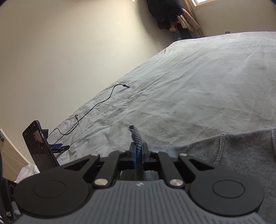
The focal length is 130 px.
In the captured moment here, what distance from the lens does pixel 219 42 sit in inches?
24.96

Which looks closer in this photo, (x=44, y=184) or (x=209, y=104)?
(x=44, y=184)

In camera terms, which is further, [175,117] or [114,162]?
[175,117]

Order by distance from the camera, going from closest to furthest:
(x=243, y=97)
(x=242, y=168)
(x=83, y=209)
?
(x=83, y=209)
(x=242, y=168)
(x=243, y=97)

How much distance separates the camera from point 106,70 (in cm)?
152.3

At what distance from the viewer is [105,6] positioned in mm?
1320

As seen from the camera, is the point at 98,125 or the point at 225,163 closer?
the point at 225,163

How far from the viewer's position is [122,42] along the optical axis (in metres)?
1.59

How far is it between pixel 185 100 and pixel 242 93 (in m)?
0.15

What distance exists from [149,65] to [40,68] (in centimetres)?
118.7

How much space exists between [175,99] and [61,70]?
54.25 inches

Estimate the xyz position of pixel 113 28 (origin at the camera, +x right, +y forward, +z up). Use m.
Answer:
(-0.355, 1.475, 1.190)

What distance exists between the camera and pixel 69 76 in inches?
49.99

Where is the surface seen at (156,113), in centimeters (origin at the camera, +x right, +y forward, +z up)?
(4.6, 34.2, 0.3)

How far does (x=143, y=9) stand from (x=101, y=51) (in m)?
1.19

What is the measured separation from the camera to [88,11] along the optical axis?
121.1 centimetres

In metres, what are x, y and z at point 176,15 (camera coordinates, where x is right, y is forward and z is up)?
(0.598, 1.519, 1.576)

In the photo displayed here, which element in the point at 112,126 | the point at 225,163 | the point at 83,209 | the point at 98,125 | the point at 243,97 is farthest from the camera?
the point at 98,125

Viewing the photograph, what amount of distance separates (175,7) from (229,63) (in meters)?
1.82

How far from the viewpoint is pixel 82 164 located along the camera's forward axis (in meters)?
0.08

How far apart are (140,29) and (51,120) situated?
5.969 feet

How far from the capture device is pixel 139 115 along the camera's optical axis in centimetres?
37.5

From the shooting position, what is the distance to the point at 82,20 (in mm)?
1203
